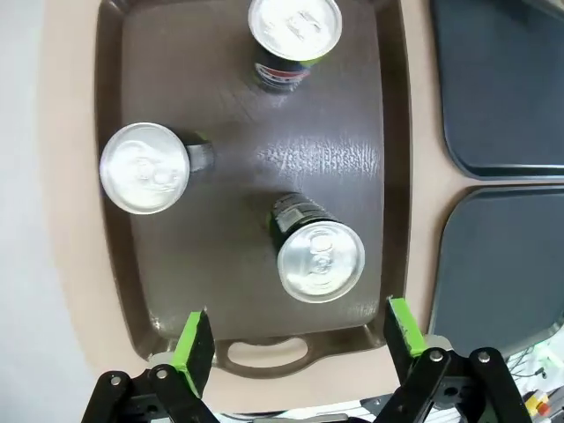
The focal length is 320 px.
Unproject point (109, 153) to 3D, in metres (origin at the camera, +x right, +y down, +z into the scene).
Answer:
(-0.100, -0.036, 0.165)

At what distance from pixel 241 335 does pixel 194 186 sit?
16.6 cm

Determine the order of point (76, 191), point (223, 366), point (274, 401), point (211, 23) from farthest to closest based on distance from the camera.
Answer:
point (274, 401) > point (223, 366) > point (76, 191) > point (211, 23)

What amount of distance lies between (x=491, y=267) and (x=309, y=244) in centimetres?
30.0

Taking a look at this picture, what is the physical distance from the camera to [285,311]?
32.5 cm

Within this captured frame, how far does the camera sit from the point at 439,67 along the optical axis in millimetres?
281

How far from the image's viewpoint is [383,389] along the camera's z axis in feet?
1.21

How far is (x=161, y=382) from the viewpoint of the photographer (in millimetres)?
84

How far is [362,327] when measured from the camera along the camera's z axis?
1.106 feet

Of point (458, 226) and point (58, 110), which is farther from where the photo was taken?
point (458, 226)

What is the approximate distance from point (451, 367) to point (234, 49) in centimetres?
28.6

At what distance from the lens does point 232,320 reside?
0.32 metres

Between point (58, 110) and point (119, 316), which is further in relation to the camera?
point (119, 316)

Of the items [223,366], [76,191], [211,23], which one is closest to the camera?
[211,23]

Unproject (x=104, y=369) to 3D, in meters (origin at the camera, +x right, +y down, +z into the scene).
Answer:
(-0.227, 0.196, 0.332)

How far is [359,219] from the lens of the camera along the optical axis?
30.9 cm

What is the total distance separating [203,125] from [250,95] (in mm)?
51

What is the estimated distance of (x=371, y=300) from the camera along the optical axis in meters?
0.33

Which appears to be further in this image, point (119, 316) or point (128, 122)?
point (119, 316)

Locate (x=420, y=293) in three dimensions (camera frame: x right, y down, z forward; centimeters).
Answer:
(16.1, 9.0, 34.0)

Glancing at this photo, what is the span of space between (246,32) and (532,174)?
38.1 centimetres

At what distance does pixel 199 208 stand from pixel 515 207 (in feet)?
1.23

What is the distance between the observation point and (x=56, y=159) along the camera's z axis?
0.27 metres
